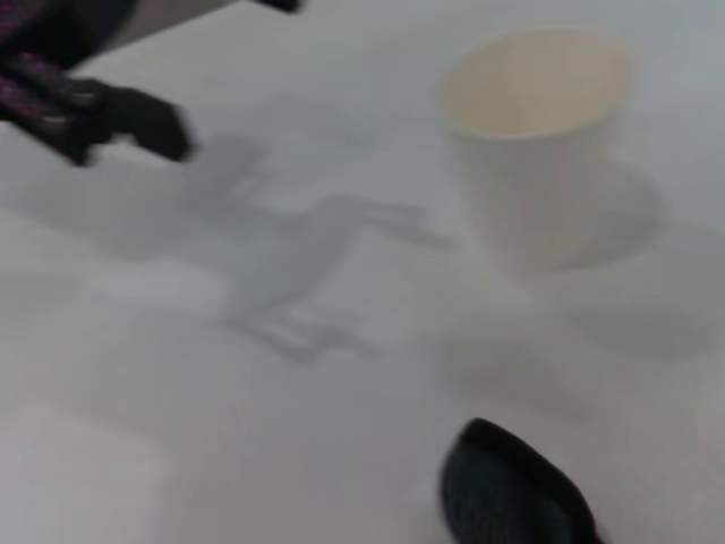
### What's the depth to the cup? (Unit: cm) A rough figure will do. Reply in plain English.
Along the camera's viewing axis, the cup is 24cm out.

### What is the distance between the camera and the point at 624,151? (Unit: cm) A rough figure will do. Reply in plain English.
The depth of the point at 624,151 is 35cm.

